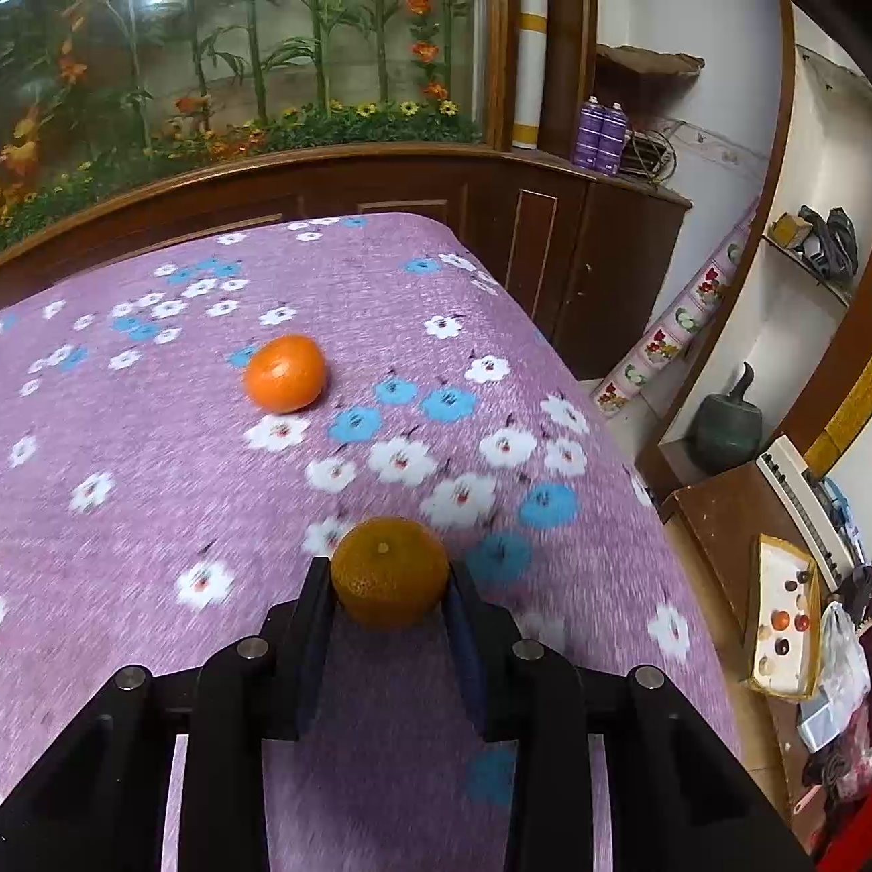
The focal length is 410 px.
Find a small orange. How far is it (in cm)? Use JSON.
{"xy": [288, 370], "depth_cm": 16.6}
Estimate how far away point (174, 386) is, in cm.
20.1
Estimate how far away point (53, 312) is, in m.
0.272
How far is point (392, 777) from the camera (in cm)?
9.4
